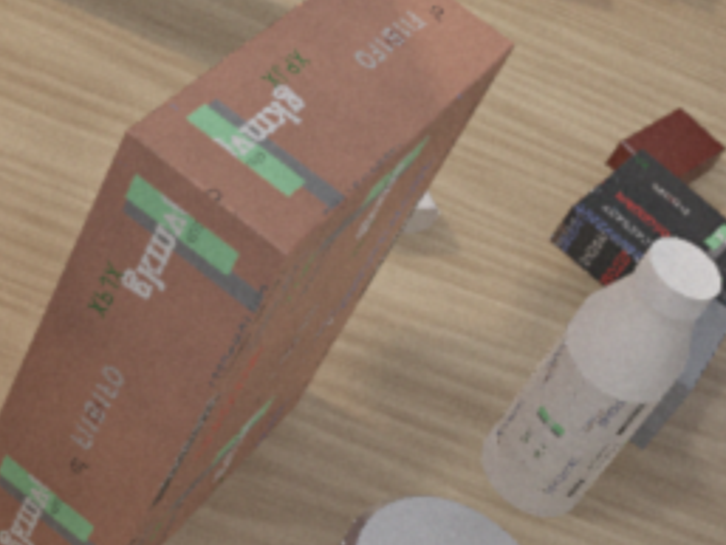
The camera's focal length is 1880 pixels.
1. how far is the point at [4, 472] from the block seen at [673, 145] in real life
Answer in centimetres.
45.4 cm
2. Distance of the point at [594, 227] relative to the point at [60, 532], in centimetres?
34.4 cm
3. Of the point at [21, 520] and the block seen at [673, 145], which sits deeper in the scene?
The block seen at [673, 145]
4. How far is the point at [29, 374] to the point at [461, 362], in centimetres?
26.9 cm
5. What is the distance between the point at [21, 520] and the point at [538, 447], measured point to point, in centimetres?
22.0 cm
